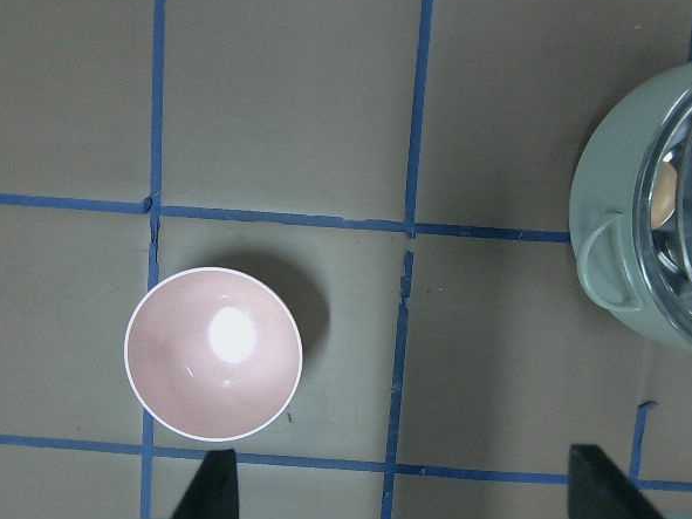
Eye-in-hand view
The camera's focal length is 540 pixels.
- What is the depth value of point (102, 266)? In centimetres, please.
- That's 52.0 cm.
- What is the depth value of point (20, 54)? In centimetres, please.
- That's 50.2 cm.
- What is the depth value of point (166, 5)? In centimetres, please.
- That's 49.3 cm.
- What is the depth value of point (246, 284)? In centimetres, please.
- That's 48.2 cm.
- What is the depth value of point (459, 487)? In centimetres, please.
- That's 53.1 cm.
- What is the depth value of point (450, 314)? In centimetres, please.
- That's 51.4 cm.
